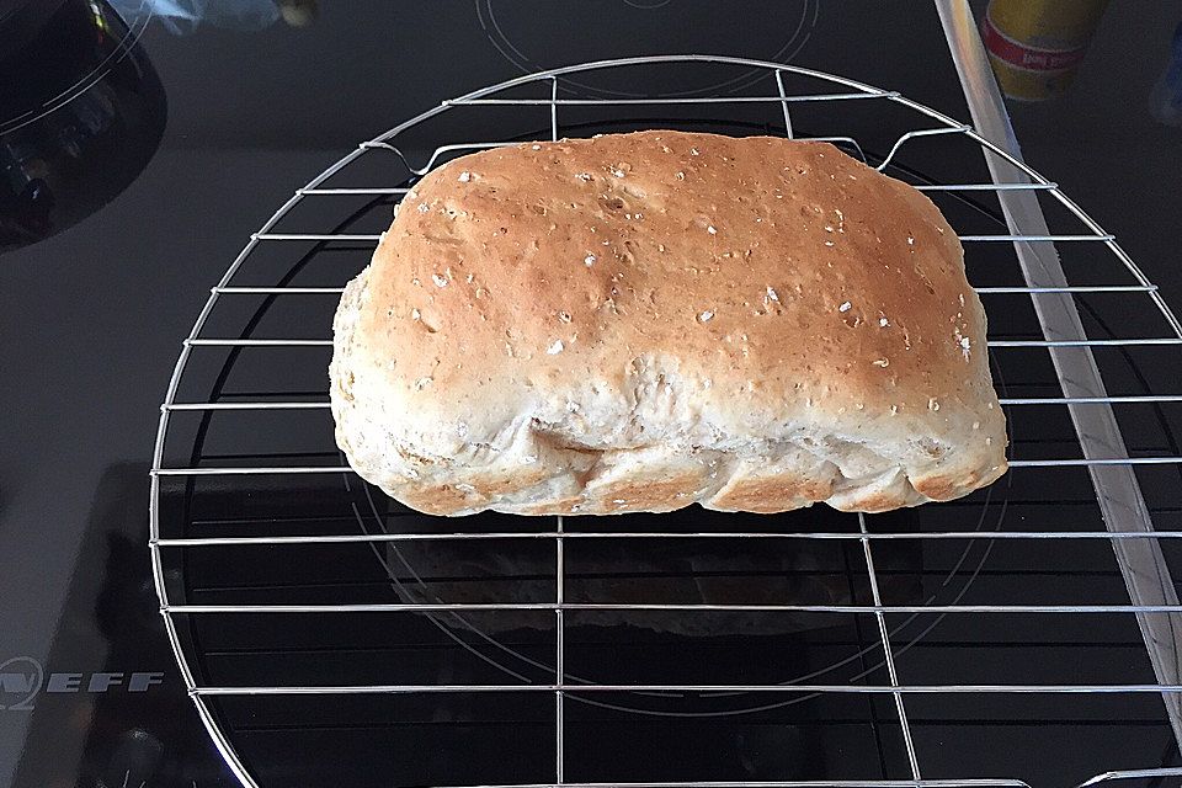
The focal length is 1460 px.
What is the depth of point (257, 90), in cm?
57.9
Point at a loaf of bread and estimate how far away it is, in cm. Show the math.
Position in the image: (665, 337)
Edges: (335, 333), (980, 337)
Size in the image = sqrt((980 - 335)**2 + (337 - 333)**2) = 645 px
Actual size ~ 19.5 cm
Depth = focal length * actual size / size in the image = 1460 * 19.5 / 645 = 44.1 cm
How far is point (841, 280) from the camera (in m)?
0.438
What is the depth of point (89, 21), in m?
0.588
